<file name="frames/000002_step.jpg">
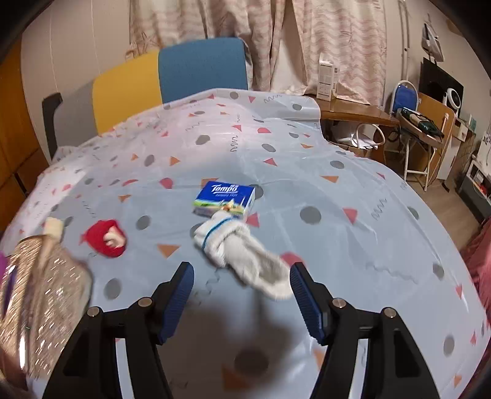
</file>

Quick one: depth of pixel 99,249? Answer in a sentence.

That's 21 cm.

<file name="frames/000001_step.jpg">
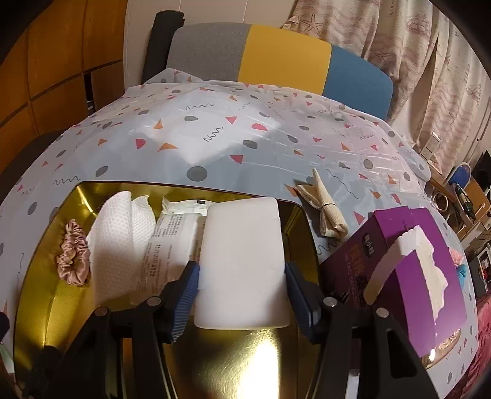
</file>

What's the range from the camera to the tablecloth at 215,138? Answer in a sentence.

The depth is 34 cm.

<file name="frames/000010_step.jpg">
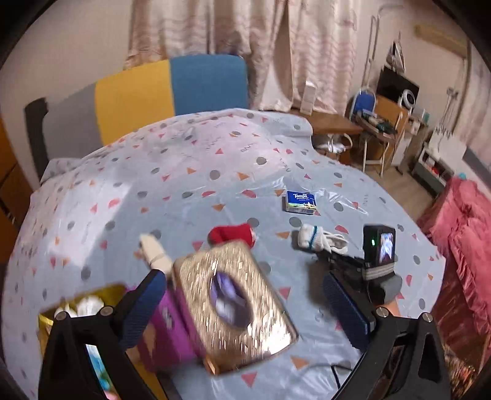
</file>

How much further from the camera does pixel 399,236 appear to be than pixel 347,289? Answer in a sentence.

It's 33 cm deeper.

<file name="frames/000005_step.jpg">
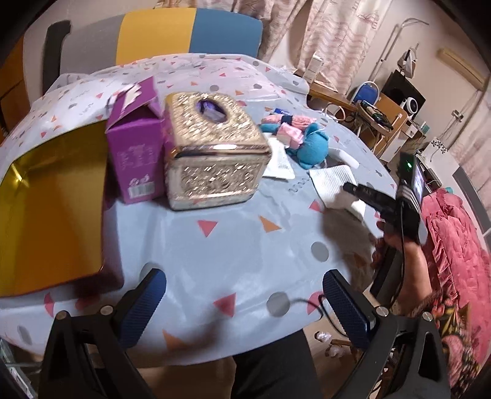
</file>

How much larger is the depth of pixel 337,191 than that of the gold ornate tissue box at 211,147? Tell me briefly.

Estimated 16 cm.

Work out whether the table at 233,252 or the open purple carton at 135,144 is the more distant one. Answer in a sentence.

The table lies farther out.

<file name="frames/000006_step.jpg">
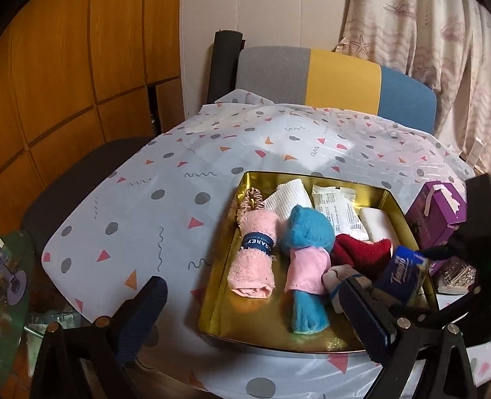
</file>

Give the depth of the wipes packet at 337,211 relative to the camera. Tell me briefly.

Approximately 30 cm.

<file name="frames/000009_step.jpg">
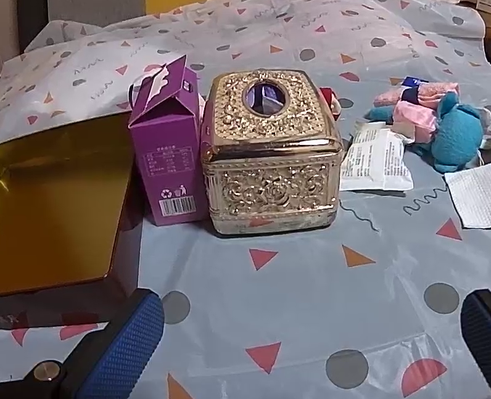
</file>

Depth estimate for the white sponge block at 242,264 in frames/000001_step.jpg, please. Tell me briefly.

Estimated at 11 cm.

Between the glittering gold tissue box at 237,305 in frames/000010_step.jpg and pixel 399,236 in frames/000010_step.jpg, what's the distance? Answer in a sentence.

The distance is about 52 cm.

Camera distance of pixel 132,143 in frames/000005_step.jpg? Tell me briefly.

Approximately 16 cm.

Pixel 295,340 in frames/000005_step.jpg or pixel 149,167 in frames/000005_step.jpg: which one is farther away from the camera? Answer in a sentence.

Pixel 295,340 in frames/000005_step.jpg is farther.

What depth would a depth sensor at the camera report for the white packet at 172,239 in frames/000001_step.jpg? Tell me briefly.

Depth: 16 cm.

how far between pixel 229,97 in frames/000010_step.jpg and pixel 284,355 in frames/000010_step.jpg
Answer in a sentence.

The distance is about 99 cm.

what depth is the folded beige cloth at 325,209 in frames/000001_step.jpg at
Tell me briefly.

About 24 cm.

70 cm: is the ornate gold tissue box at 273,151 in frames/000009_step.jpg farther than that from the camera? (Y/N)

N.

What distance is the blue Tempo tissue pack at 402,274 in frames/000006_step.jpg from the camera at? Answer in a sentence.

That's 17 cm.

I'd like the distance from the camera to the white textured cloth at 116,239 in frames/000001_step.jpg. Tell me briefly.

15 cm or so.

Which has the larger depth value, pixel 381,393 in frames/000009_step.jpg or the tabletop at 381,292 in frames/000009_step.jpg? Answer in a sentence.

The tabletop at 381,292 in frames/000009_step.jpg is farther.

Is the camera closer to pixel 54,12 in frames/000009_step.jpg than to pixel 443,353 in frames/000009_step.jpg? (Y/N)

N.

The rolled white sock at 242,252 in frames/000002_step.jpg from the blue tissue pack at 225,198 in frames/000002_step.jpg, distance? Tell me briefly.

9 cm

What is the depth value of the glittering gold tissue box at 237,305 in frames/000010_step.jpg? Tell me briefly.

Close to 21 cm.

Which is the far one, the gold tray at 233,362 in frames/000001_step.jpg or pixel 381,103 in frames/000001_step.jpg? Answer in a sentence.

Pixel 381,103 in frames/000001_step.jpg lies farther out.

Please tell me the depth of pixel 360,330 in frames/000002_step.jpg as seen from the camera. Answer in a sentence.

Pixel 360,330 in frames/000002_step.jpg sits about 6 cm away.

